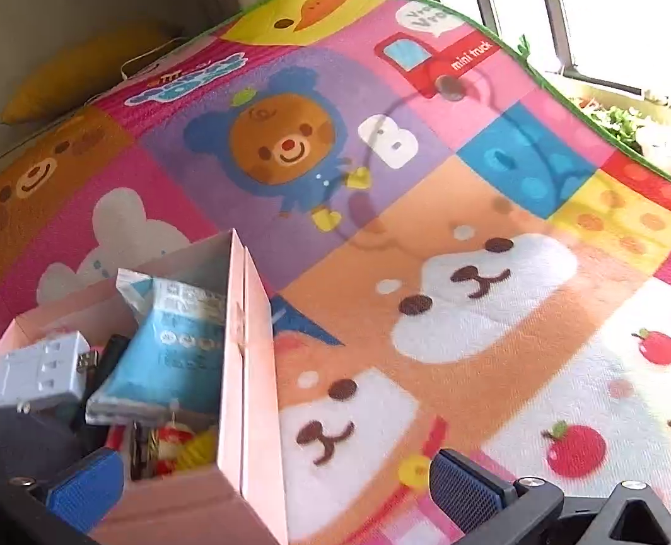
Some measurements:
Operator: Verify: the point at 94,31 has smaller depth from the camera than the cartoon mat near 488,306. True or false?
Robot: false
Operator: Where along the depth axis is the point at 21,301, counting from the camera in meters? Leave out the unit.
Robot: 0.360
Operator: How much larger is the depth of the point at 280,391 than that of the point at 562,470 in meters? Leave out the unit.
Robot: 0.090
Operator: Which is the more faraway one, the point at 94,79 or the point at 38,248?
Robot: point at 94,79
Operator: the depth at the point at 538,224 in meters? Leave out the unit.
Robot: 0.349
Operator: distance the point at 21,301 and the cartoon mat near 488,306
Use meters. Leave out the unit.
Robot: 0.387
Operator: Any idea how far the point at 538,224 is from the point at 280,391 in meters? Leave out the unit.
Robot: 0.238
